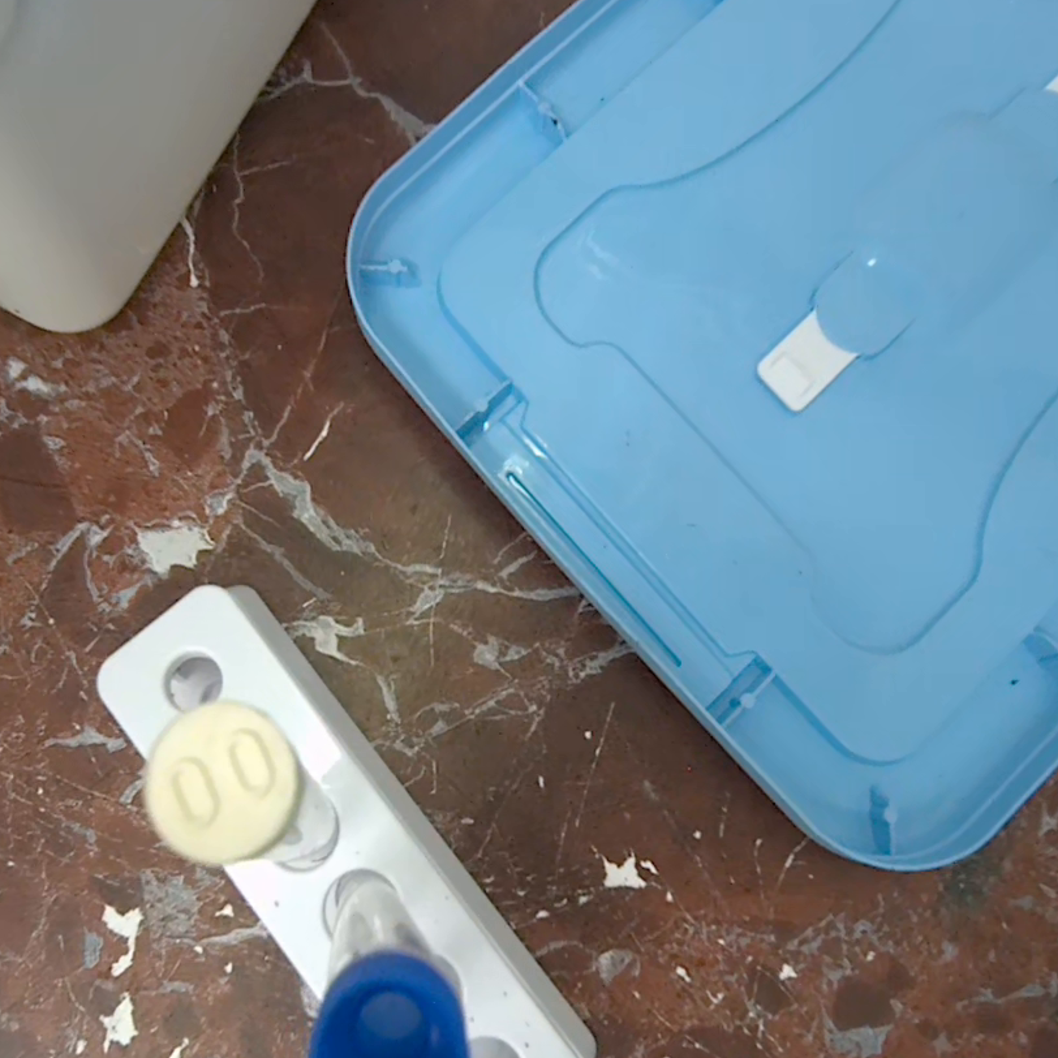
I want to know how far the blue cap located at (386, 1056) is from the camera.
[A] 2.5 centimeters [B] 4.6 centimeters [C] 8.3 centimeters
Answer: C
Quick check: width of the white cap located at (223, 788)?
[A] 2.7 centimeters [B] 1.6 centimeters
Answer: B
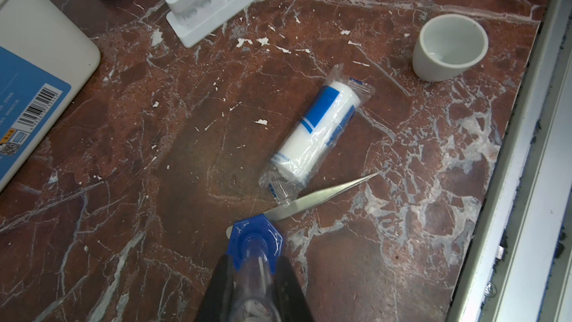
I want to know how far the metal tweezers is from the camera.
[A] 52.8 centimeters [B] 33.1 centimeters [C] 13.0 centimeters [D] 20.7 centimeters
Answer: D
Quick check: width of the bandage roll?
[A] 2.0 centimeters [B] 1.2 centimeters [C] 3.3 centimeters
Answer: C
